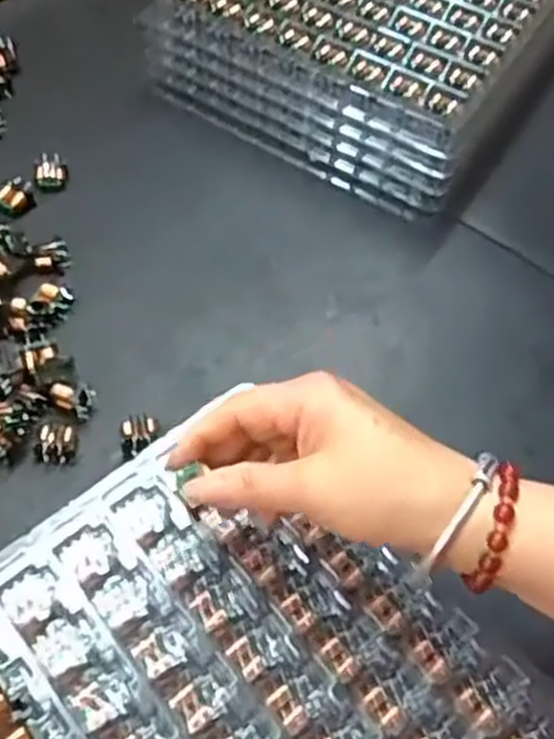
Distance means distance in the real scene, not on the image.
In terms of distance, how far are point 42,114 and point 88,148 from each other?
5.6cm

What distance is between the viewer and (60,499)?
0.41 m

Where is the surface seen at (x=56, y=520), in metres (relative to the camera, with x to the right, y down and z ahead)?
(-0.108, 0.074, 0.384)

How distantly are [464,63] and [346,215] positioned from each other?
129mm

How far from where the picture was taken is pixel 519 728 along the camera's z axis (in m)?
0.35

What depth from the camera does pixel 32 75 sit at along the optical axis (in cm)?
57.9

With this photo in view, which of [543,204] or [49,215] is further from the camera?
[543,204]

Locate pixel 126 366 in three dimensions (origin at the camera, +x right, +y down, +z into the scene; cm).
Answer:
(-8.8, -0.2, 46.0)

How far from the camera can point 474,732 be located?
35.0 centimetres

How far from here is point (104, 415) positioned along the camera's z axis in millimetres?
442

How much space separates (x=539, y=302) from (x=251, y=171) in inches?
8.55

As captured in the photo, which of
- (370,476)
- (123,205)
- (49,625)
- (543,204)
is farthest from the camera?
(543,204)

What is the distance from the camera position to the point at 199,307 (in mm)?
484

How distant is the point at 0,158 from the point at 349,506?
37.8 cm

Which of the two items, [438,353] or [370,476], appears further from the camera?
[438,353]

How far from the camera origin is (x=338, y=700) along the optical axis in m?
0.35

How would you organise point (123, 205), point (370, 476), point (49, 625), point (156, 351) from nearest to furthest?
1. point (370, 476)
2. point (49, 625)
3. point (156, 351)
4. point (123, 205)

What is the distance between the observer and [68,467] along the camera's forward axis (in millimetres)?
423

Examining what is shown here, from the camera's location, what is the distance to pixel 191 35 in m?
0.56

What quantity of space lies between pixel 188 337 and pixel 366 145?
0.610 ft

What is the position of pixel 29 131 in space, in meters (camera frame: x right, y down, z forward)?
(-0.179, -0.172, 0.558)

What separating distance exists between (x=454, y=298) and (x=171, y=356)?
19.2 cm
